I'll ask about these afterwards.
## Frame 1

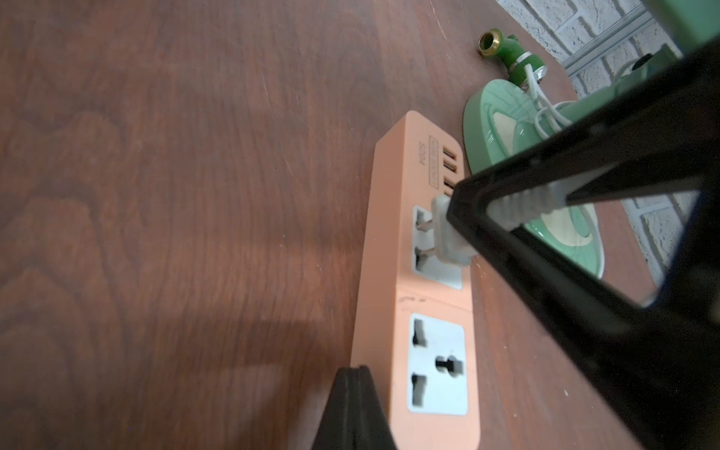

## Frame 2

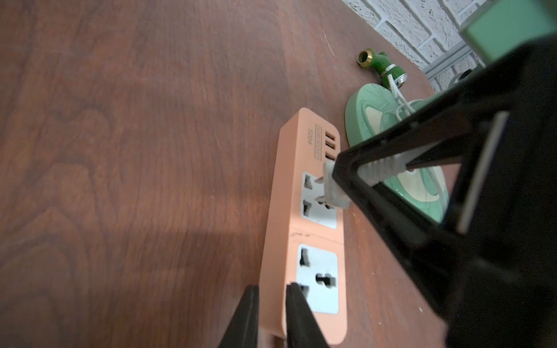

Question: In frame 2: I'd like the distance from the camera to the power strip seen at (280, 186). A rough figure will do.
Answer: It's roughly 144 millimetres from the lens.

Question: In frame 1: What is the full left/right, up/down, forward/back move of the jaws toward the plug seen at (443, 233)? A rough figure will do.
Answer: 38 millimetres to the right, 38 millimetres up and 33 millimetres forward, gripper frame.

